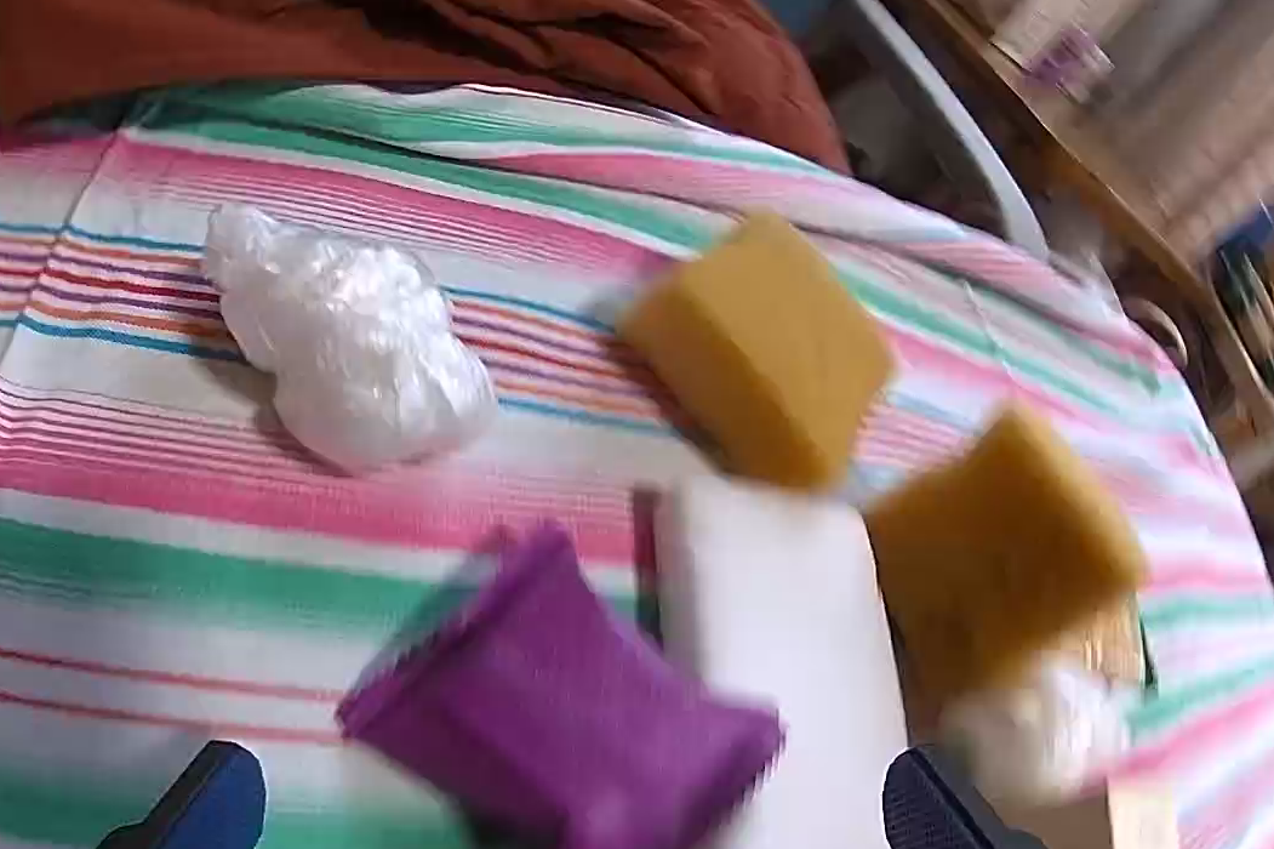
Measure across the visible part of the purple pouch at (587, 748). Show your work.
True size ≈ 5.7 cm
Endpoints: (449, 619), (691, 846)
Size in the image = √((691 − 449)² + (846 − 619)²) = 332 px
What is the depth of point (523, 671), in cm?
12.0
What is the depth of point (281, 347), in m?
0.130
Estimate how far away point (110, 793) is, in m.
0.102
